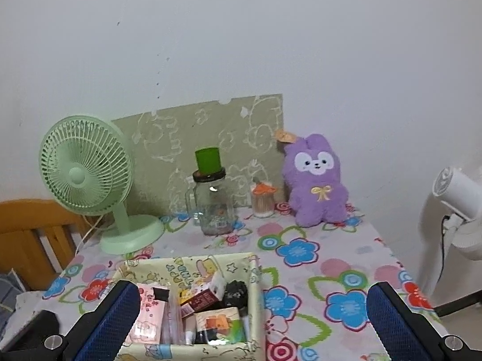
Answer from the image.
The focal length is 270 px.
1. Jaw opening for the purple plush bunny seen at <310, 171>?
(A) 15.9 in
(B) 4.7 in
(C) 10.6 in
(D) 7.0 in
B
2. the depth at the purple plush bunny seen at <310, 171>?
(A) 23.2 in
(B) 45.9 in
A
